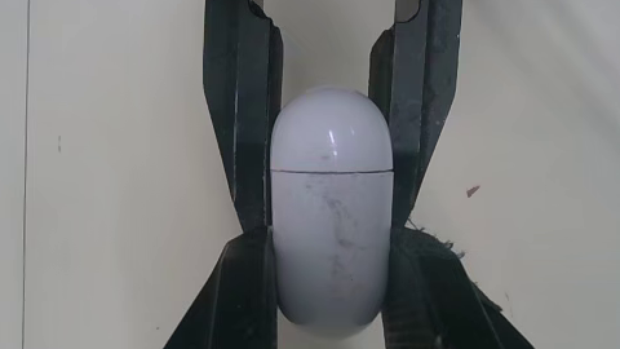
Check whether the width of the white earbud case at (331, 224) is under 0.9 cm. no
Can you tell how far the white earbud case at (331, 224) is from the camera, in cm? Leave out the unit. 8.0
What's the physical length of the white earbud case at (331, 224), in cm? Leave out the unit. 4.2
